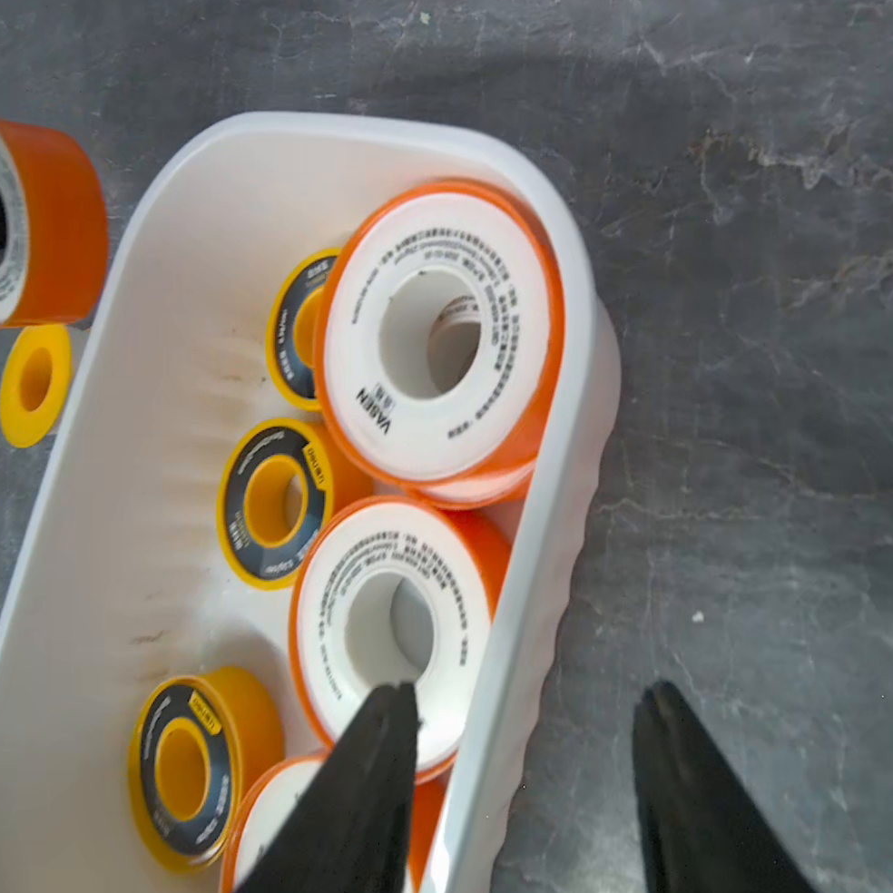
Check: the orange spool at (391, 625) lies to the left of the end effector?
Yes
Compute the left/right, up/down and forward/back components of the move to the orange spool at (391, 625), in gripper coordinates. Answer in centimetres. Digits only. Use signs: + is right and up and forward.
[-4.0, -6.0, 7.0]
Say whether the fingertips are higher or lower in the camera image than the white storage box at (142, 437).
Lower
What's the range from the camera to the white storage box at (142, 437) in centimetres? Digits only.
20.6
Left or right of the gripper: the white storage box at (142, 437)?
left
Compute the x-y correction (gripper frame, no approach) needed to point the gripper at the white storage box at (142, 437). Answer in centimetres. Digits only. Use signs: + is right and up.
[-12.9, -2.4]
